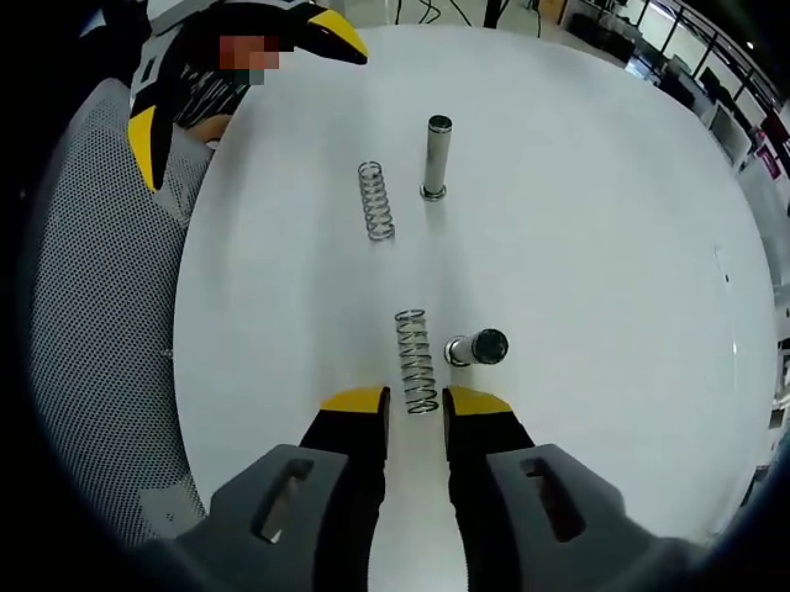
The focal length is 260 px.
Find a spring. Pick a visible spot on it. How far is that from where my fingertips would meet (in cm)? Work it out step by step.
Where the fingertips would meet: pixel (413, 405), depth ≈ 12.5 cm
Spring: pixel (410, 321), depth ≈ 14.1 cm
Ahead = object depth - fingertip depth = 14.1 - 12.5 = 1.6 cm
Right of the fingertips ≈ -0.1 cm
Down from the fingertips ≈ -4.2 cm
Total distance = √(ahead² + right² + down²) = √(1.6² + (-0.1)² + (-4.2)²) = 4.5 cm
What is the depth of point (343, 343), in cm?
13.7
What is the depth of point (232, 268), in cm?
15.3
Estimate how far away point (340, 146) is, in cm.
18.9
